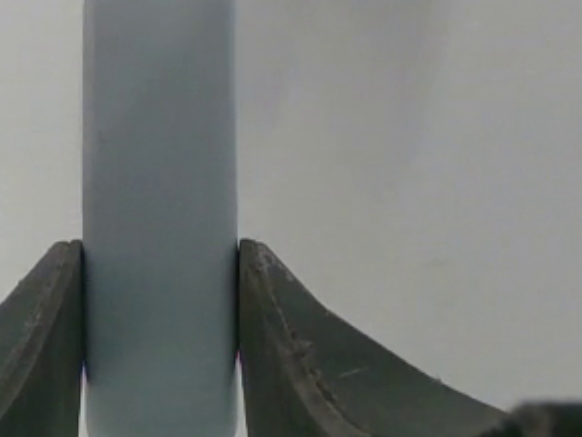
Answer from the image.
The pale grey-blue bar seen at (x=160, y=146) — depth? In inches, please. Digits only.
5.3

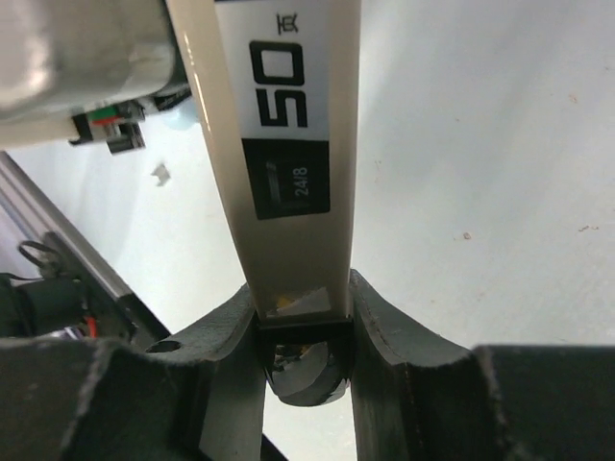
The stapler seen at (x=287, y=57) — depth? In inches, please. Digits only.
2.4

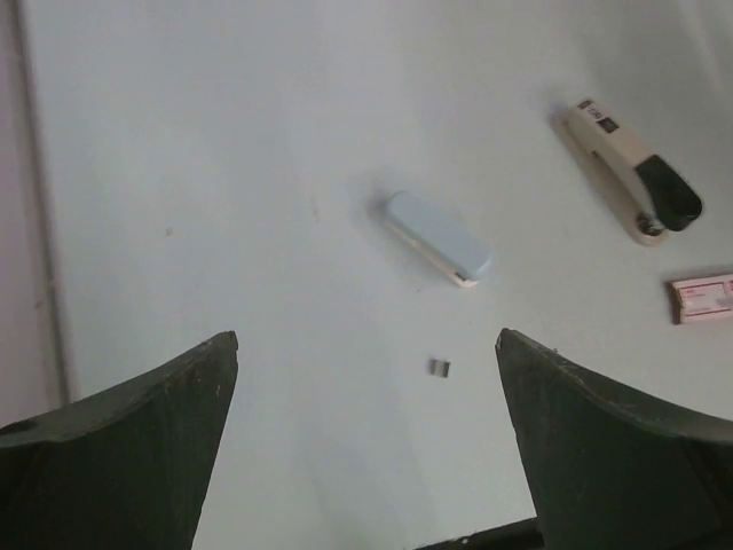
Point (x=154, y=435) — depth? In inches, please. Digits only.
3.7

